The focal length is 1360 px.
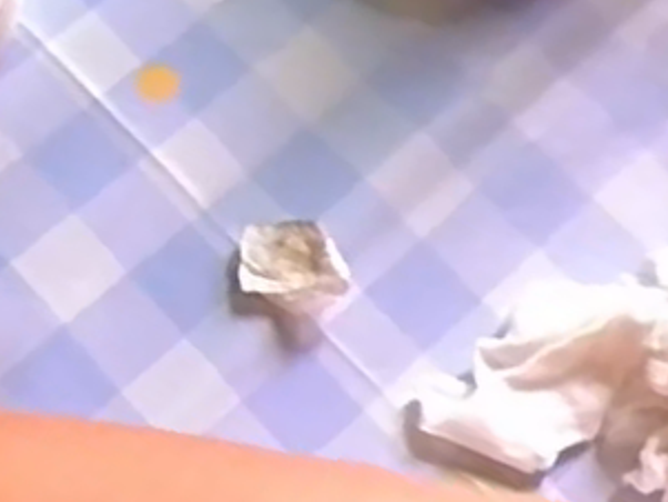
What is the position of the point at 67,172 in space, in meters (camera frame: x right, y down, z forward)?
(-0.068, -0.020, 0.345)

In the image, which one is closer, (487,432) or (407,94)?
(487,432)

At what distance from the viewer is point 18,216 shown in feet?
1.11

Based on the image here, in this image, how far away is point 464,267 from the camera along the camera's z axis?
1.141 ft

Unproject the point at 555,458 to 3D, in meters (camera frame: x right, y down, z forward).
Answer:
(0.051, 0.048, 0.323)

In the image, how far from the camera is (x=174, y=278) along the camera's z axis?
0.34m

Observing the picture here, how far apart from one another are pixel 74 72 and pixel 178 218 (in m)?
0.05

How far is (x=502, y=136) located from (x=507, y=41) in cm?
3.0

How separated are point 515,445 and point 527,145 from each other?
8.6 centimetres

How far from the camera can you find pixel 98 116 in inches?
13.90

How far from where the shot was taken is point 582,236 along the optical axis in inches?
13.95

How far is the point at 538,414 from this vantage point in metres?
0.33

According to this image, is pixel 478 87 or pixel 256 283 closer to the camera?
pixel 256 283

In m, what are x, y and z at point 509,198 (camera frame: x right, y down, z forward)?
(0.045, -0.014, 0.357)

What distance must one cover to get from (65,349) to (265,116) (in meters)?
0.08

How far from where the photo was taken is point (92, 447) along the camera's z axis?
0.26 meters

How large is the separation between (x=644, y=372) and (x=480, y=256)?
0.165 ft

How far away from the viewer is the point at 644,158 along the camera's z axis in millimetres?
363

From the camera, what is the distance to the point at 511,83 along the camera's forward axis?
0.37 meters

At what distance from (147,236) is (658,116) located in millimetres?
139
